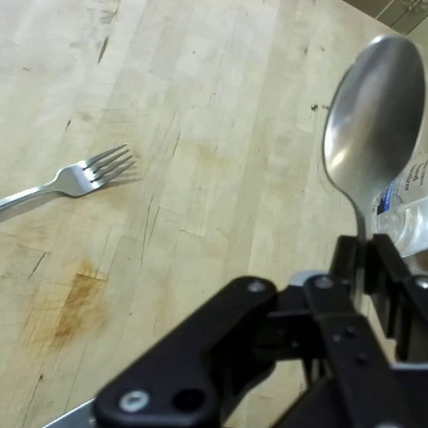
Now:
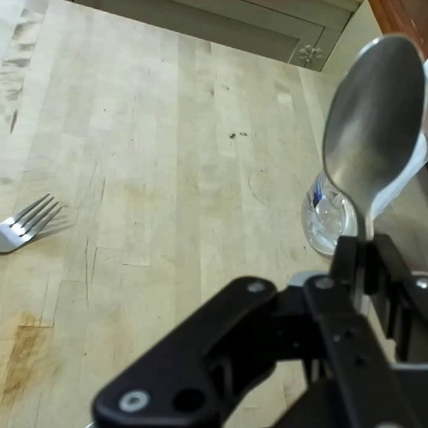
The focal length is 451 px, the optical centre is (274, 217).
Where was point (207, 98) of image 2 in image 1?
[299, 57]
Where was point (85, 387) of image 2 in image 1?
[125, 346]
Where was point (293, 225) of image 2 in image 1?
[350, 221]
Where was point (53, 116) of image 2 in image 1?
[142, 51]
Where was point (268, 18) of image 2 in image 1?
out of view
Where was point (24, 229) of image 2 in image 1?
[95, 175]
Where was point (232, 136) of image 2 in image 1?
[313, 107]
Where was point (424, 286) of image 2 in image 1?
on the gripper
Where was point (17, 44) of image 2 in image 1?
out of view
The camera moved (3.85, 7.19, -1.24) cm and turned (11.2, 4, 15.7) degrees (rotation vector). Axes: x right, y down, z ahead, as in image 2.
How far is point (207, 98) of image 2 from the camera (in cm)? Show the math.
In image 1: (299, 57)
Lens distortion: small
With the camera's turn undone = (299, 57) rotated by (-11.2, -4, -15.7) degrees = (237, 153)
Disparity in y = 153 − 98 = 55 px
Pixels from centre = 153 − 217 = -64 px
Depth = (focal length × move down − pixels from centre × move ahead) ÷ disparity = (451 × 7.19 − (-64) × (-1.24)) ÷ 55 = (3242.69 − 79.36) ÷ 55 = 3163.33 ÷ 55 = 57.5 cm
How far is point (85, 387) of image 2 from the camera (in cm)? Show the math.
In image 1: (125, 346)
Lens distortion: small
With the camera's turn undone = (125, 346) rotated by (-11.2, -4, -15.7) degrees = (133, 498)
Disparity in y = 498 − 387 = 111 px
Pixels from centre = 498 − 217 = 281 px
Depth = (focal length × move down − pixels from centre × move ahead) ÷ disparity = (451 × 7.19 − 281 × (-1.24)) ÷ 111 = (3242.69 − (-348.44)) ÷ 111 = 3591.13 ÷ 111 = 32.4 cm
